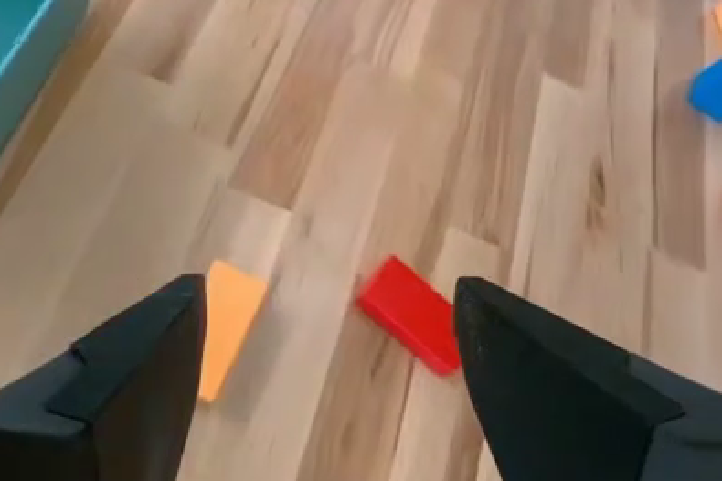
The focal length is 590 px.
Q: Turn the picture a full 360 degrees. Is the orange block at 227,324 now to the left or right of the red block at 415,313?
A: left
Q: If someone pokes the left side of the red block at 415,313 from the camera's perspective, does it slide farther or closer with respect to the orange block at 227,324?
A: farther
